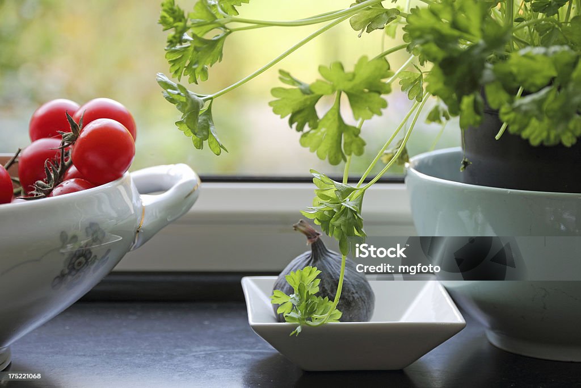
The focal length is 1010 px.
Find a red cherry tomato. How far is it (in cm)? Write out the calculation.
Position in the image: (103, 151)
Opposite edges: (87, 179), (119, 123)
Span in the image = √((119 - 87)² + (179 - 123)²) = 64 px
Physical span ≈ 3.3 cm
Depth = focal length × physical span / span in the image = 1010 × 3.3 / 64 = 52.1 cm
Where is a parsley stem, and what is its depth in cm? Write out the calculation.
Position in the image: (277, 58)
Opposite edges: (205, 99), (362, 3)
Span in the image = √((362 - 205)² + (99 - 3)²) = 184 px
Physical span ≈ 8.6 cm
Depth = focal length × physical span / span in the image = 1010 × 8.6 / 184 = 47.2 cm
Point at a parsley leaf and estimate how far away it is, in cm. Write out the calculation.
Position in the image: (332, 121)
Opposite edges: (291, 126), (392, 74)
Span in the image = √((392 - 291)² + (126 - 74)²) = 114 px
Physical span ≈ 4.9 cm
Depth = focal length × physical span / span in the image = 1010 × 4.9 / 114 = 43.4 cm
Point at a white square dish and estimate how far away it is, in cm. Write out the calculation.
Position in the image: (367, 341)
Opposite edges: (254, 330), (464, 325)
Span in the image = √((464 - 254)² + (330 - 325)²) = 210 px
Physical span ≈ 10.9 cm
Depth = focal length × physical span / span in the image = 1010 × 10.9 / 210 = 52.4 cm
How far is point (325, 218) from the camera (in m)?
0.465
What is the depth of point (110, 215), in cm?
50.4
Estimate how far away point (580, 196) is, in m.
0.491
